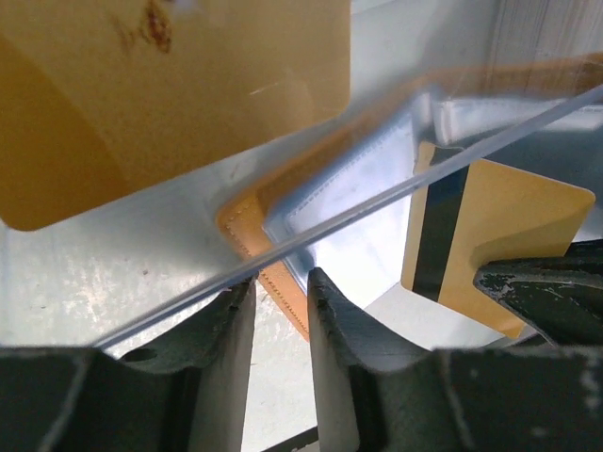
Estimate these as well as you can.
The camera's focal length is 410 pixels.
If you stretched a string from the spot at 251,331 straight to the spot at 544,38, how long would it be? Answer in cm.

15.0

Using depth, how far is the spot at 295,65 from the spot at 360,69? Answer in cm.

2.4

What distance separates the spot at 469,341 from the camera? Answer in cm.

33.4

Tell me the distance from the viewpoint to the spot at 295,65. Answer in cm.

10.3

